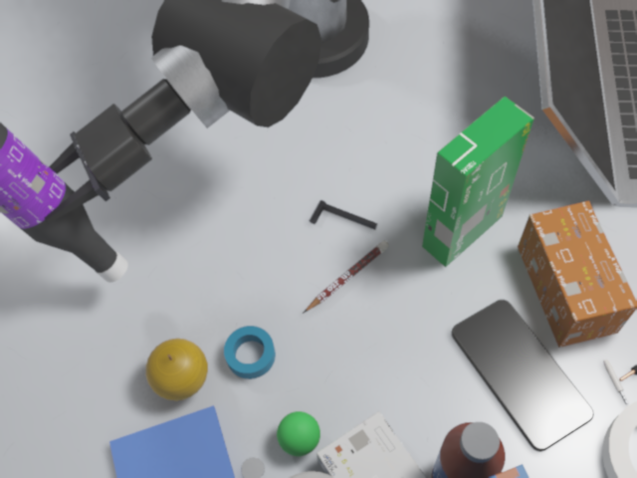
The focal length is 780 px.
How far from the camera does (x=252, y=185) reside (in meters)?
0.93

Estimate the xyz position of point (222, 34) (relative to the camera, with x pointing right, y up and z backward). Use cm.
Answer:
(-8.4, 18.0, -69.0)

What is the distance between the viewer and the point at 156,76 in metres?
1.02

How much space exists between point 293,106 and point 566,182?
1.153 ft

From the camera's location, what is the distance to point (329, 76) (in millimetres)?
1000

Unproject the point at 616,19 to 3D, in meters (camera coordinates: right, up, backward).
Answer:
(0.386, 0.284, -1.016)

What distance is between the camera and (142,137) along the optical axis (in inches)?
28.69

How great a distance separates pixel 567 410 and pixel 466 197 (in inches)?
9.29

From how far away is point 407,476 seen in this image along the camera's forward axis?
2.394 ft

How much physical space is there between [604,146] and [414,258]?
0.826ft

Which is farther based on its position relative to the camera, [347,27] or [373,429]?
[347,27]

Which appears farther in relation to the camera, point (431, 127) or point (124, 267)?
point (431, 127)

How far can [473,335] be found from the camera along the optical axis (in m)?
0.82

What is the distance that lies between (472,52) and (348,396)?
1.595 feet

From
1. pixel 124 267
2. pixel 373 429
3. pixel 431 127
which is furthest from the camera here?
pixel 431 127

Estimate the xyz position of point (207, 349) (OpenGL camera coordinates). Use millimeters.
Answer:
(-118, -117, -832)

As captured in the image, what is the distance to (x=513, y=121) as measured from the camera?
0.73 m

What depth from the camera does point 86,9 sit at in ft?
3.54

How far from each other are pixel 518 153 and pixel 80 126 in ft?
1.77

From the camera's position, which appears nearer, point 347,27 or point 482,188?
point 482,188

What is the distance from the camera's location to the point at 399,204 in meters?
0.91

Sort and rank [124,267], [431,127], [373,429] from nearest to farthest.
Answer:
[373,429] < [124,267] < [431,127]

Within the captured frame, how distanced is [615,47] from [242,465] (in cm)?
68.5
